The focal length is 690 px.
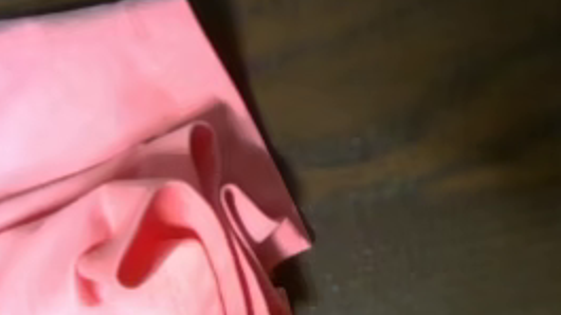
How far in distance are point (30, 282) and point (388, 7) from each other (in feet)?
0.454

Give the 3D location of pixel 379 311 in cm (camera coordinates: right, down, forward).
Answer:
(3.0, 4.6, 20.1)

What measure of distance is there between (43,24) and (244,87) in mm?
67

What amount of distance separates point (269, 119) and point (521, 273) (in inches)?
3.53

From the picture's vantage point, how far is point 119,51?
0.226 meters

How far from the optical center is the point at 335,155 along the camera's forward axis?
0.694ft

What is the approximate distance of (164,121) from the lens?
225 mm

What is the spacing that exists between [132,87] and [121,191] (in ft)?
0.121

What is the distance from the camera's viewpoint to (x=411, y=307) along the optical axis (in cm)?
19.9

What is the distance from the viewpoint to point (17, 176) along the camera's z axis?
0.234 m

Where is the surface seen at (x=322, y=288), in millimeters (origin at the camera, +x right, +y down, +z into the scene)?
(13, 40, 207)

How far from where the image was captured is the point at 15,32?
23.2 centimetres

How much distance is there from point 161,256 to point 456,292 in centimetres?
8.8

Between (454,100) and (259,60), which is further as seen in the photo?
(259,60)

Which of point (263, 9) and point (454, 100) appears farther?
point (263, 9)

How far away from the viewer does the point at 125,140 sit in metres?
0.227

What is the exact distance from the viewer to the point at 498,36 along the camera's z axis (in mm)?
201

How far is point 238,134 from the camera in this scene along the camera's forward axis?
0.714 ft

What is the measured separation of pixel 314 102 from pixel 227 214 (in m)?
0.044

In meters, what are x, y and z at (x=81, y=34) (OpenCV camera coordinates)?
(-0.062, -0.038, 0.229)
